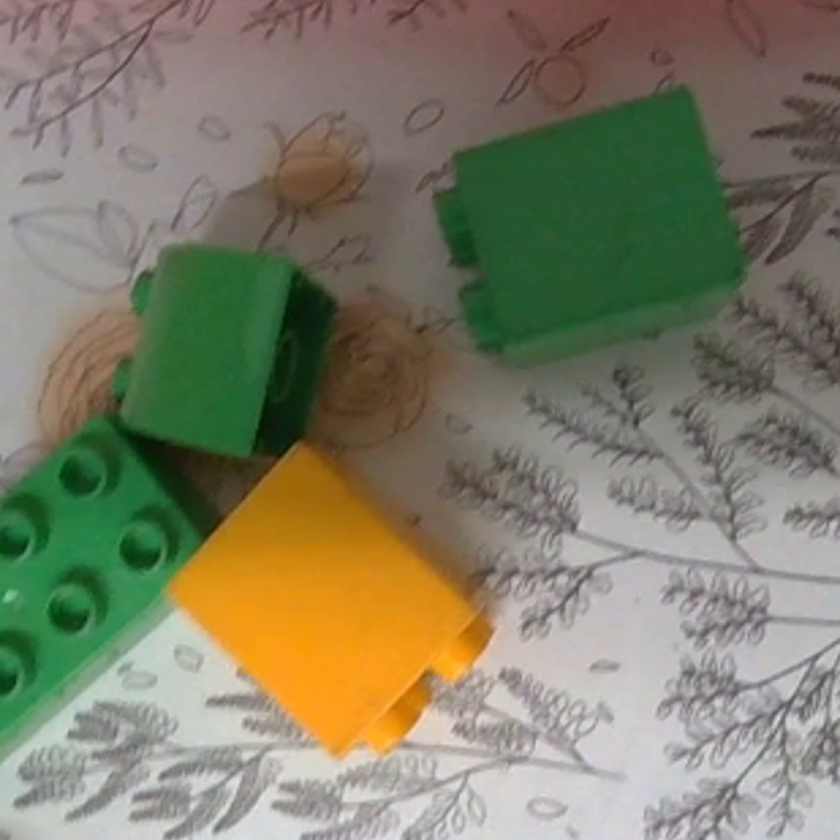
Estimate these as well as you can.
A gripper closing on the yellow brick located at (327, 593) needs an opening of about 3.2 cm.
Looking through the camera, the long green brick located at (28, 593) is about 17.8 cm away.
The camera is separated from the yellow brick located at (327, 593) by 16.2 cm.
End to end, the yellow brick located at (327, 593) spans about 4.5 cm.
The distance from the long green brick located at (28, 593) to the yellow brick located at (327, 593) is 5.5 cm.
